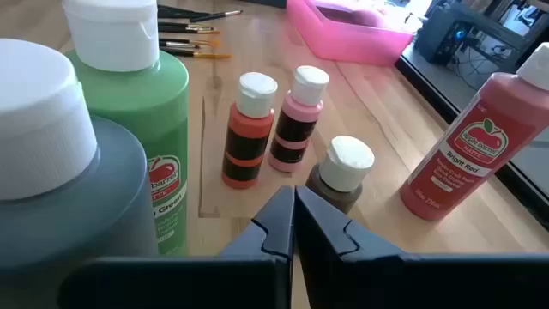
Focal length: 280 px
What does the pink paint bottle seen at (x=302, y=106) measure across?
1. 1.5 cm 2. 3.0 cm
2.
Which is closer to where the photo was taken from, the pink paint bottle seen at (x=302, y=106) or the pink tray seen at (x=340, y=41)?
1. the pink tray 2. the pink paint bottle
2.
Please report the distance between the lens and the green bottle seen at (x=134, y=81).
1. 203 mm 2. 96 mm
2.
